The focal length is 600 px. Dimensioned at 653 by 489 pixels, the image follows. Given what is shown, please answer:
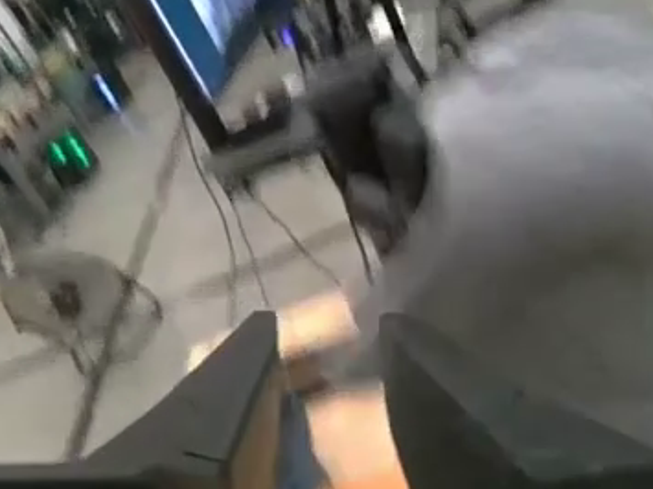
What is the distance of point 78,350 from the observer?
2.871m

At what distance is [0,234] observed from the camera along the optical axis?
444.0cm

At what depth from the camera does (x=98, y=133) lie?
5.767 meters

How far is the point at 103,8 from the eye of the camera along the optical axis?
537.9 cm

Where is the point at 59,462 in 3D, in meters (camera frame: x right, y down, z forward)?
(-1.039, 0.850, 2.241)

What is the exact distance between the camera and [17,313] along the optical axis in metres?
2.632

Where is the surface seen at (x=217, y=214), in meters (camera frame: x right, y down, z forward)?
(-0.641, -0.178, 3.446)

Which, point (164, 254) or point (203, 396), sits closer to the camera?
point (203, 396)

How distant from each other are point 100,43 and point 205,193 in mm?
2695

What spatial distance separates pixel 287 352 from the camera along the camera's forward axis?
810 mm

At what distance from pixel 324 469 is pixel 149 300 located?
95.08 inches

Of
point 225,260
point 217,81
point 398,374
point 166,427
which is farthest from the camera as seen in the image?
point 225,260

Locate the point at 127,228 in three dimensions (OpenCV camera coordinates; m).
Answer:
(-1.329, -0.104, 3.864)

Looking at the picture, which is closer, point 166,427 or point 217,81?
point 166,427

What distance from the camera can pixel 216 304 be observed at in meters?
2.683

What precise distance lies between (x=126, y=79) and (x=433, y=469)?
626.3 cm

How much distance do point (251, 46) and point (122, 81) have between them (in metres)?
5.063

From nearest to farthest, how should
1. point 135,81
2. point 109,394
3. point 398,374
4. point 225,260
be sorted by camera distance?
point 398,374 → point 109,394 → point 225,260 → point 135,81

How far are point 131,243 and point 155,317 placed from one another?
39.44 inches

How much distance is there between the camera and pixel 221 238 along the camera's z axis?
3.186m

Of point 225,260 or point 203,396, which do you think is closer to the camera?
point 203,396

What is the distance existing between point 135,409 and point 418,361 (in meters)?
2.449

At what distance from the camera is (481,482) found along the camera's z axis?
0.068m
